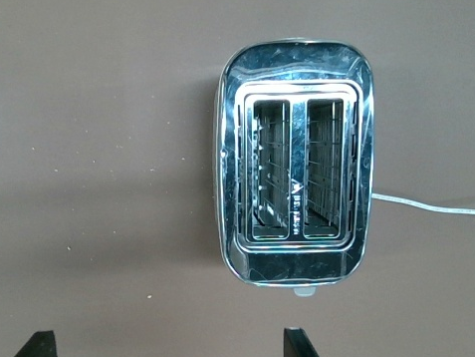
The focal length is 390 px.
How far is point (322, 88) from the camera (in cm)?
36.7
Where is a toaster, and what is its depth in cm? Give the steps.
Pixel: (296, 160)
Opposite edges: (294, 40), (294, 288)
Size in the image = 288 - 40 = 248 px
True size ≈ 24.7 cm
Depth = focal length · true size / size in the image = 390 · 24.7 / 248 = 38.8 cm
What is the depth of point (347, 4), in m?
0.521
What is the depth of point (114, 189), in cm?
56.5
